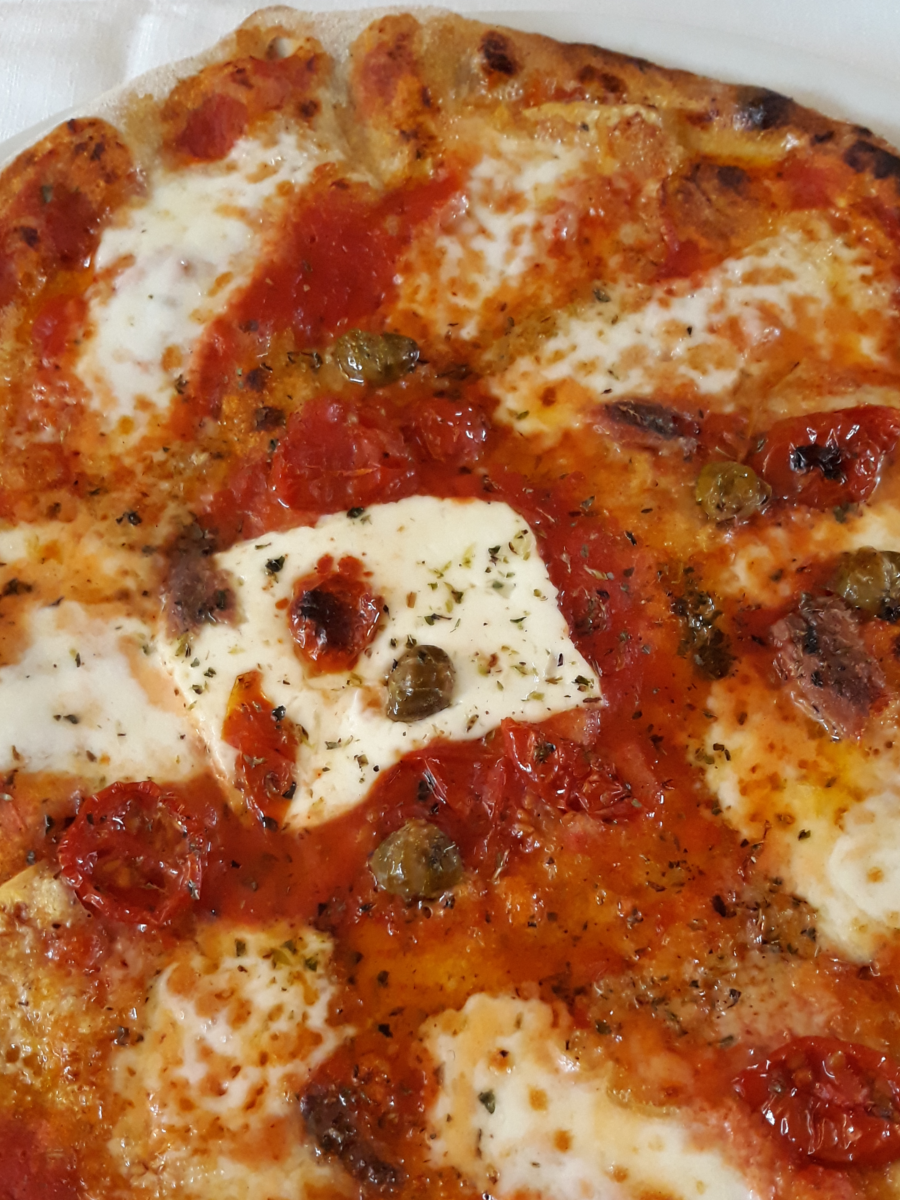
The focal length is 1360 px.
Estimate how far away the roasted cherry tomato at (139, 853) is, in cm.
21.8
